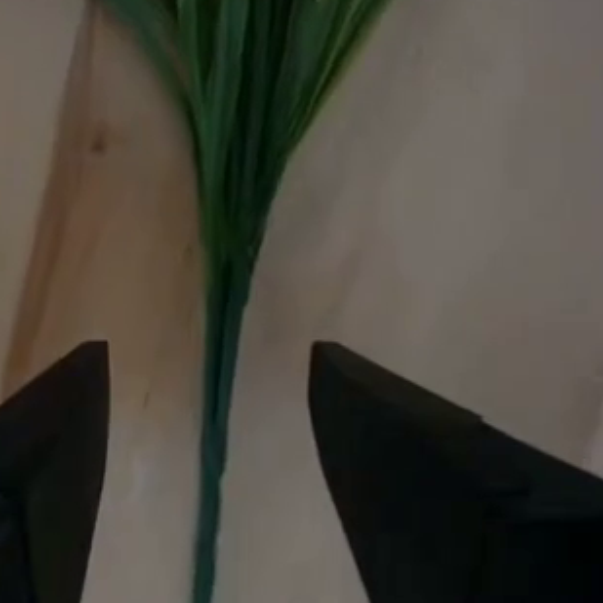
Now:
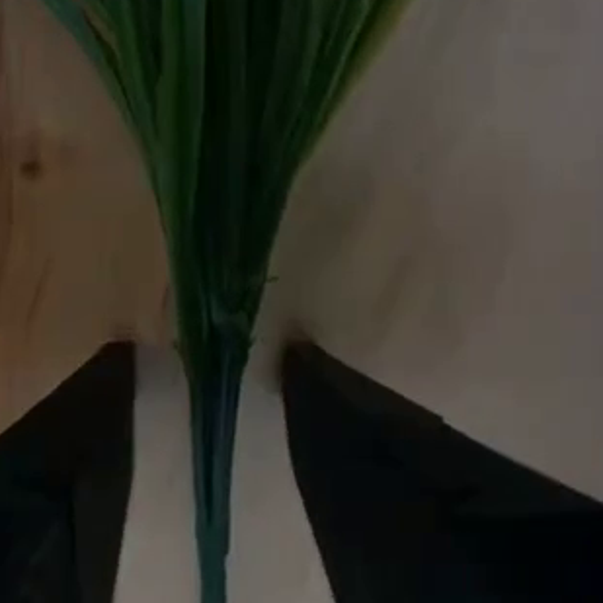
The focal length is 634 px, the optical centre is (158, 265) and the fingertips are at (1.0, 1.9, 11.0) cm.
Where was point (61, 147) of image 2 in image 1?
[119, 136]
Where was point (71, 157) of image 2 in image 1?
[125, 144]
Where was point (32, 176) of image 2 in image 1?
[98, 153]
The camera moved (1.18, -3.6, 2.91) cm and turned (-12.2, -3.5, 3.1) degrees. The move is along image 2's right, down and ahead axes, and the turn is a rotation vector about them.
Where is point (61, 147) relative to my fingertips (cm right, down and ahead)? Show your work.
Match in image 1: (119, 136)
Lens distortion: small
With the camera's turn undone = (119, 136) rotated by (12.2, 3.5, -3.1) degrees = (145, -11)
Parallax in y = -11 - 147 = -158 px
Pixels from centre = -11 - 265 = -276 px
Depth = (focal length · move down - pixels from centre · move ahead) / parallax = (634 · (-3.6) - (-276) · 2.91) / (-158) = (-2282.4 - (-803.16)) / (-158) = -1479.24 / (-158) = 9.4 cm
Right of the camera = (x - centre x) · depth / focal length = (61 - 158) · 9.4 / 634 = -1.4 cm
Down from the camera = (y - centre y) · depth / focal length = (147 - 265) · 9.4 / 634 = -1.7 cm
From the fingertips = (right, down, depth) - fingertips = (-1.4, -1.7, 9.4) - (1.0, 1.9, 11.0) = (-2.4, -3.6, -1.6) cm
Would closing now pinch that exact spot? no
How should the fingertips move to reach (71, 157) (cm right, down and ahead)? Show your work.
Match in image 1: (125, 144)
Lens distortion: small
With the camera's turn undone = (125, 144) rotated by (12.2, 3.5, -3.1) degrees = (152, -3)
Parallax in y = -3 - 157 = -160 px
Pixels from centre = -3 - 265 = -268 px
Depth = (focal length · move down - pixels from centre · move ahead) / parallax = (634 · (-3.6) - (-268) · 2.91) / (-160) = (-2282.4 - (-779.88)) / (-160) = -1502.52 / (-160) = 9.4 cm
Right of the camera = (x - centre x) · depth / focal length = (71 - 158) · 9.4 / 634 = -1.3 cm
Down from the camera = (y - centre y) · depth / focal length = (157 - 265) · 9.4 / 634 = -1.6 cm
From the fingertips = (right, down, depth) - fingertips = (-1.3, -1.6, 9.4) - (1.0, 1.9, 11.0) = (-2.3, -3.5, -1.6) cm
Would closing now pinch that exact spot? no
